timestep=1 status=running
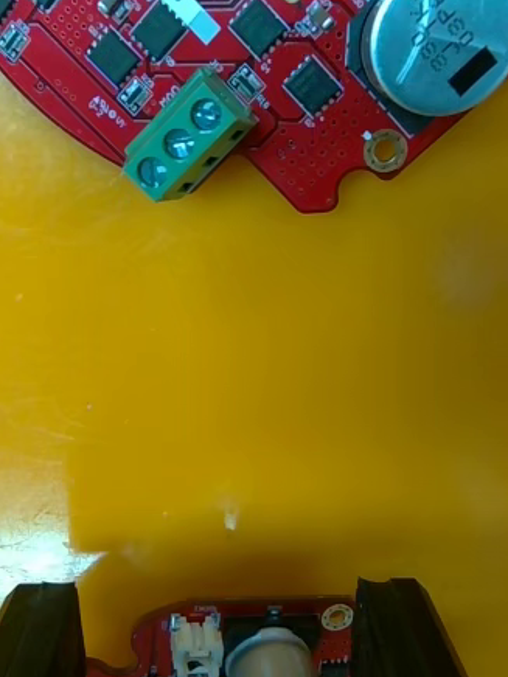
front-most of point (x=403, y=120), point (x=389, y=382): point (x=403, y=120)
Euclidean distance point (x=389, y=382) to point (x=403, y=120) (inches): 1.7
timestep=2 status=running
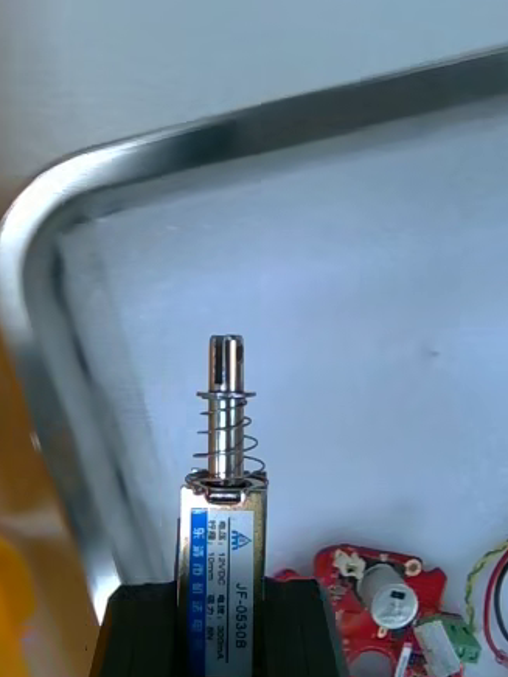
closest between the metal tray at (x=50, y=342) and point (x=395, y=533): metal tray at (x=50, y=342)
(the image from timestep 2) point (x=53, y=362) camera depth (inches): 6.8
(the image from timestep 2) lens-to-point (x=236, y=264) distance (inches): 7.6
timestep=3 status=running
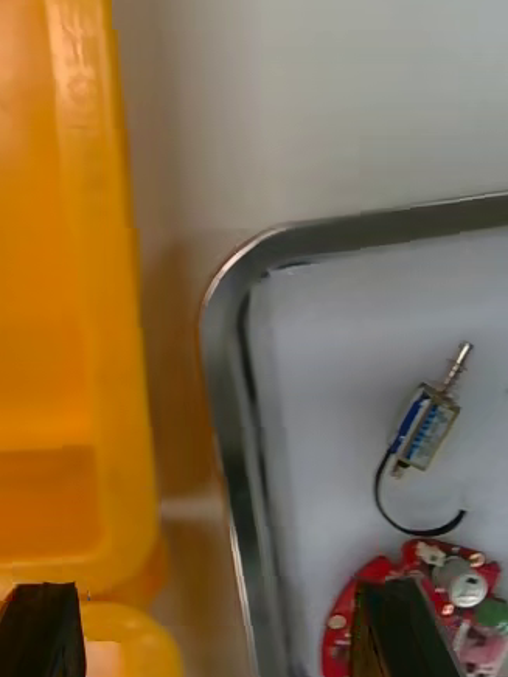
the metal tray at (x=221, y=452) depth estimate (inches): 8.9
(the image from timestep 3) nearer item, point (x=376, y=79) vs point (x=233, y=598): point (x=376, y=79)
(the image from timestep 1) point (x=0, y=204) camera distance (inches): 3.7
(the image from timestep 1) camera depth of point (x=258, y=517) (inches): 4.5
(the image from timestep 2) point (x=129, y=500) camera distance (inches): 8.3
